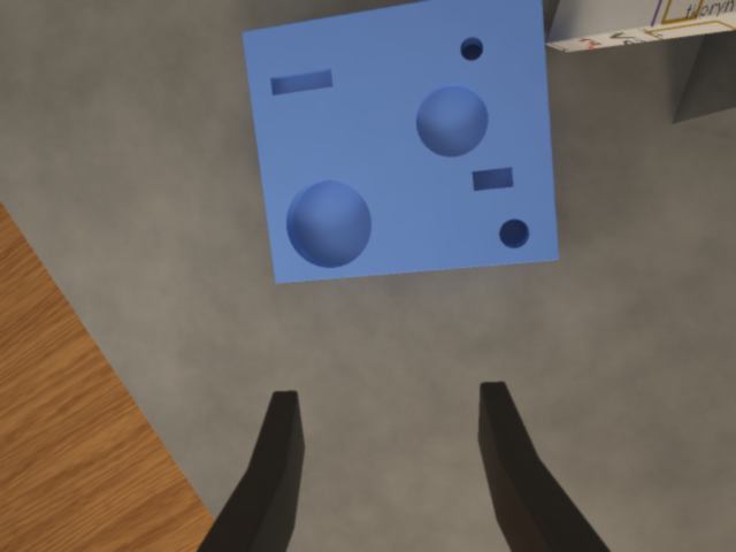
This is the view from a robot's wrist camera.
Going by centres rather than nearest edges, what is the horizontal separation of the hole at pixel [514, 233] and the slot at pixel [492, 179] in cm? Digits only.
3.1
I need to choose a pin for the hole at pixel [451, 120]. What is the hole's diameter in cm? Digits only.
3.7
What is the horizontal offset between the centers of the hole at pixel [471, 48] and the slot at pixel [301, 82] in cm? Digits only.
9.1
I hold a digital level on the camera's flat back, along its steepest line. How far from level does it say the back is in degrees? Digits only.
14
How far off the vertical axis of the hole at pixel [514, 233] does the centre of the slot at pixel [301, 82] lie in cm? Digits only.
14.0
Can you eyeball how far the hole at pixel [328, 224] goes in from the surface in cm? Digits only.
1.4
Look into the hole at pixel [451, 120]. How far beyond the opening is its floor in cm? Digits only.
0.9
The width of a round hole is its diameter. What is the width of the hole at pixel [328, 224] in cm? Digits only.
4.9
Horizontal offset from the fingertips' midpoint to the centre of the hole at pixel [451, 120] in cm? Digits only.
8.9
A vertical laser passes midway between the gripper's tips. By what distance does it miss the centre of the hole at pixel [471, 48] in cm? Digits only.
12.5
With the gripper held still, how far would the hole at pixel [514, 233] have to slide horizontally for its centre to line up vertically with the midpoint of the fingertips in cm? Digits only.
5.0
